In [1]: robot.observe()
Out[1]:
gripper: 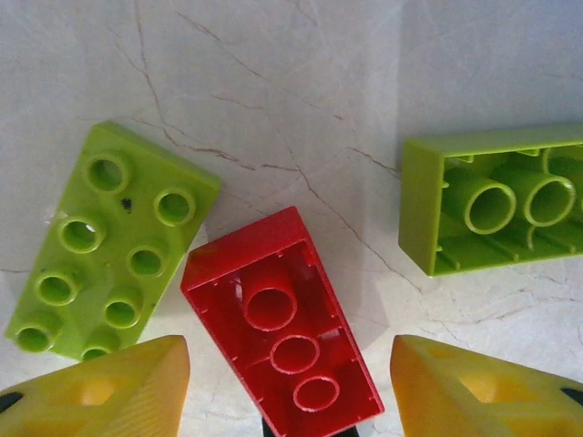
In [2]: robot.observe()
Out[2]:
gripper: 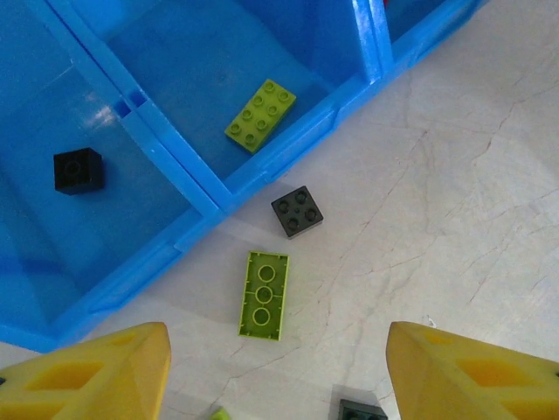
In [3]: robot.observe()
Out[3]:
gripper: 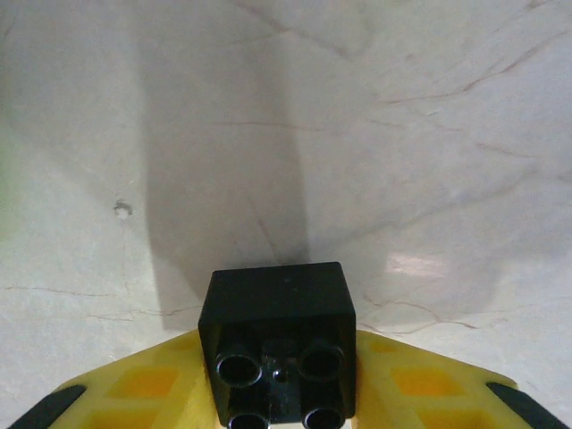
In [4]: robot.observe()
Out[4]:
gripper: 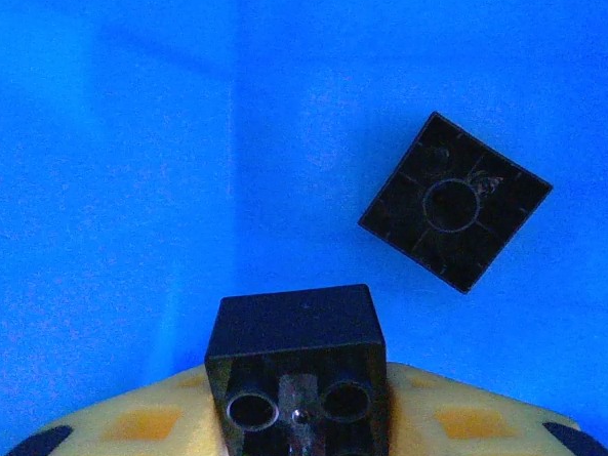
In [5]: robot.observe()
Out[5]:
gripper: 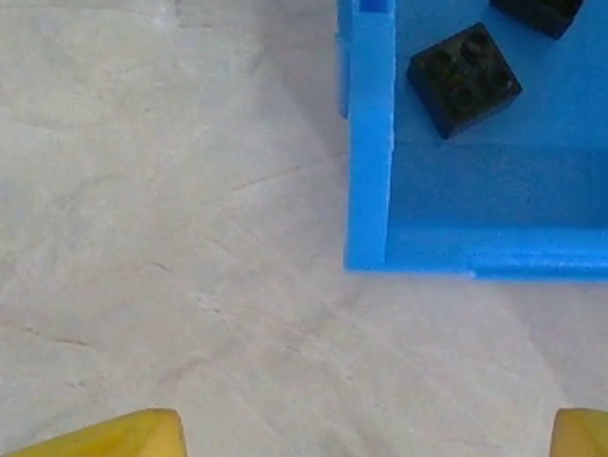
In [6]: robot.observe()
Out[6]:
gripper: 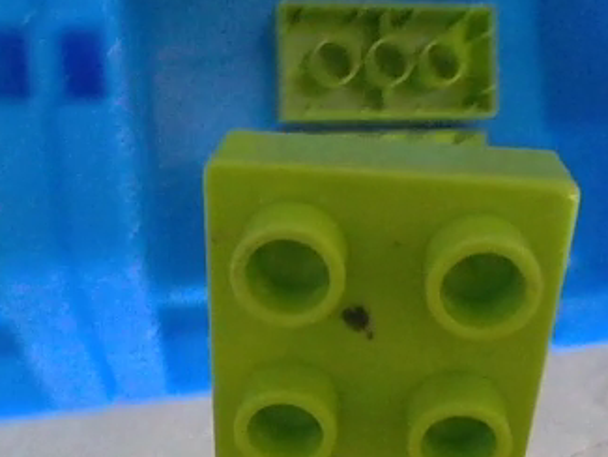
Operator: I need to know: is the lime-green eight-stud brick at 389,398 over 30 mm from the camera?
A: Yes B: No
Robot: A
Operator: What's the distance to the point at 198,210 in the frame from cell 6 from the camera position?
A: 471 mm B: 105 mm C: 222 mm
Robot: C
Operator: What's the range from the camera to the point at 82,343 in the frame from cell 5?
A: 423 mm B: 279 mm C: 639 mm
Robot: B
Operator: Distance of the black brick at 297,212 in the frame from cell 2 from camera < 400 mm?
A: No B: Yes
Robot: B
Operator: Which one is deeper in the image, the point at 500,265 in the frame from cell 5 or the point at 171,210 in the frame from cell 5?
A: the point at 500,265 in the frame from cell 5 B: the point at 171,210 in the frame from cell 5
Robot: B
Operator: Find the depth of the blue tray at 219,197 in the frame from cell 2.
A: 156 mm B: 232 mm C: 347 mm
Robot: B
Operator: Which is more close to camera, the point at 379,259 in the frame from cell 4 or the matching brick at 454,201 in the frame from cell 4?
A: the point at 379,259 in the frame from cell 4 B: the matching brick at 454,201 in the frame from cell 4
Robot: B
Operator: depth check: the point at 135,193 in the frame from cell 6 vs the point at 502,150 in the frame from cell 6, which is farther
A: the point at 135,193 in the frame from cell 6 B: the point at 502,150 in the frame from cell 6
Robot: A
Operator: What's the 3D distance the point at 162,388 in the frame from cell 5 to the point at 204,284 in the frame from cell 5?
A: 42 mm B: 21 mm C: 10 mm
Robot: A
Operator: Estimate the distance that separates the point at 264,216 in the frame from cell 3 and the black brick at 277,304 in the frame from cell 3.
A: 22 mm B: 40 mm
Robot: A
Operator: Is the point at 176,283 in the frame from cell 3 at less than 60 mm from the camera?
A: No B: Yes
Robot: A
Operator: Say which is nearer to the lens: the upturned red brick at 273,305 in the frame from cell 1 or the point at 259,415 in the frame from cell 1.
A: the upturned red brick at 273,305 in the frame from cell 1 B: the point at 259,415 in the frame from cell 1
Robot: A
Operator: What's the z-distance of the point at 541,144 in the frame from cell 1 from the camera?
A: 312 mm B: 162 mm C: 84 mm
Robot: C
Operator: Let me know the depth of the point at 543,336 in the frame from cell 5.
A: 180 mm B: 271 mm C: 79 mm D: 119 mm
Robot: B
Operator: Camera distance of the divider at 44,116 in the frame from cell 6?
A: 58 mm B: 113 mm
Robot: B
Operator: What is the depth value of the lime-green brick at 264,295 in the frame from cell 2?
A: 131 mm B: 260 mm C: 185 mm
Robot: B
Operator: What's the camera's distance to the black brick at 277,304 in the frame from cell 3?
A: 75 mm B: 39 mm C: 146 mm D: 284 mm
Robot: A
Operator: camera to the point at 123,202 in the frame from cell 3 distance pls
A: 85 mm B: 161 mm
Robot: A
